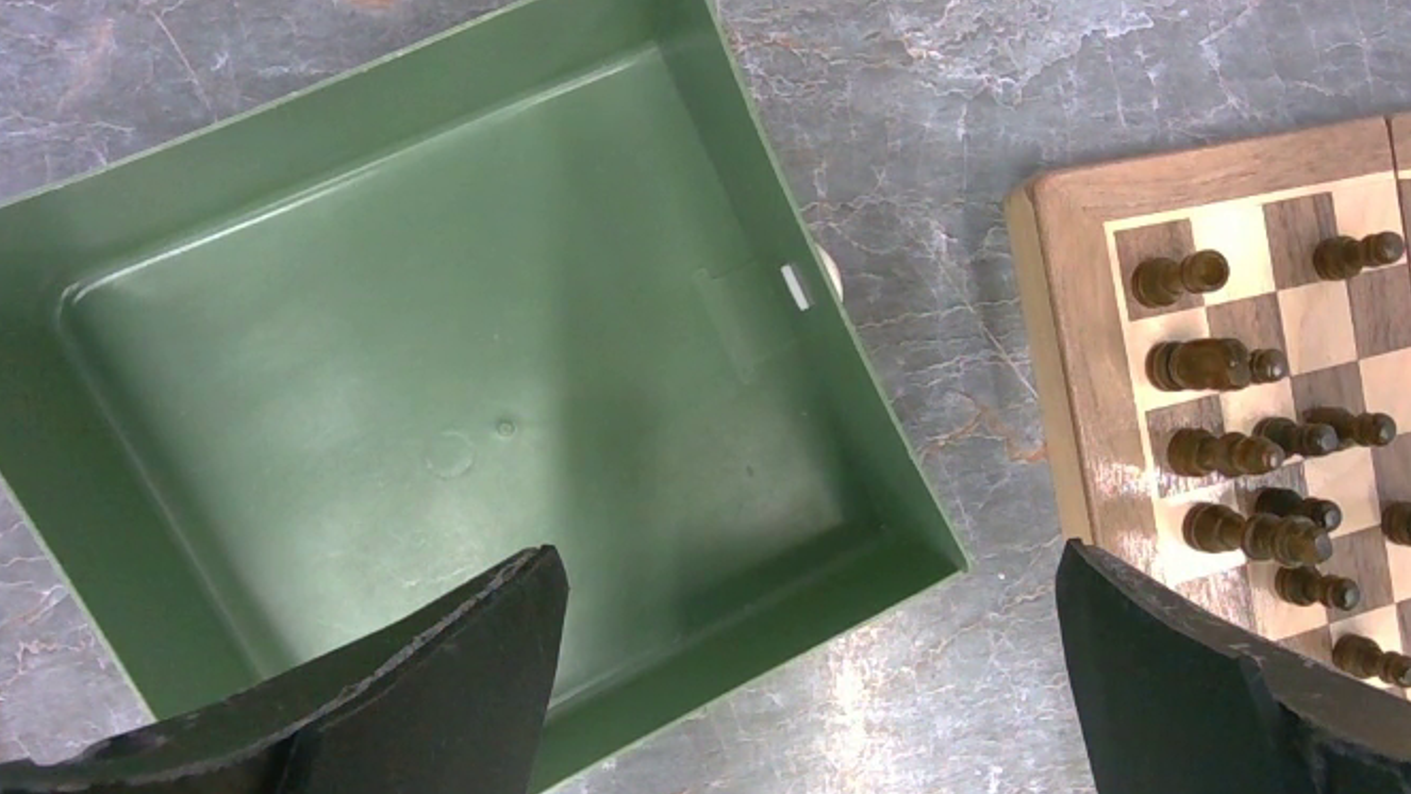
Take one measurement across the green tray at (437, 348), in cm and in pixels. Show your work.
Physical size ≈ 19.4 cm
Opposite edges: (73, 585), (811, 245)
Size in pixels = √((811 − 73)² + (585 − 245)²) = 813 px
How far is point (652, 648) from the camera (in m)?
0.296
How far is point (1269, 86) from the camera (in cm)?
34.7
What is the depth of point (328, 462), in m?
0.273
